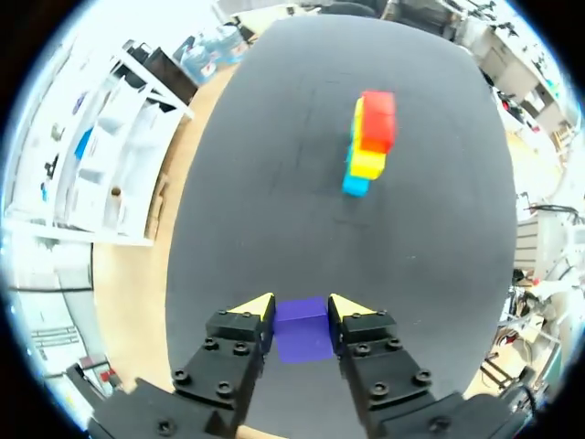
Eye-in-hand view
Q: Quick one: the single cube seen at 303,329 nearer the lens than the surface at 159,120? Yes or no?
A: yes
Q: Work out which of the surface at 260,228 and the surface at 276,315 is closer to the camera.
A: The closer one is the surface at 276,315.
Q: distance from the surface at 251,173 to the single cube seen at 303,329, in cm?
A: That's roughly 26.2 cm.
